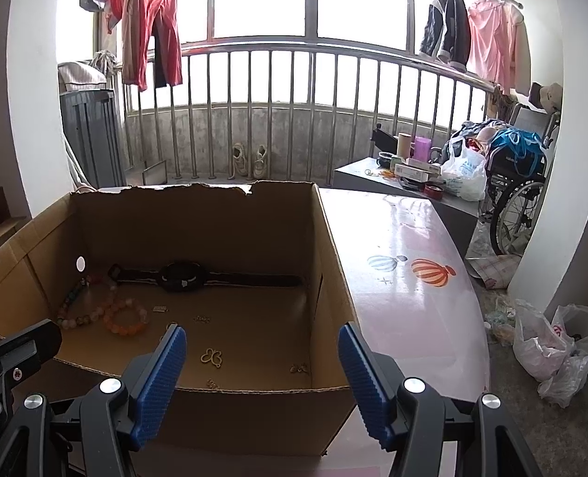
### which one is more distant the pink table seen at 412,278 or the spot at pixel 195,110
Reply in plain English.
The spot at pixel 195,110 is deeper.

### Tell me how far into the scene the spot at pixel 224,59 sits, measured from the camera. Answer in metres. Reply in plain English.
Maybe 1.68 m.

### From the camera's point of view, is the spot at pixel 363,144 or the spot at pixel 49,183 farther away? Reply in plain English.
The spot at pixel 363,144 is the more distant one.

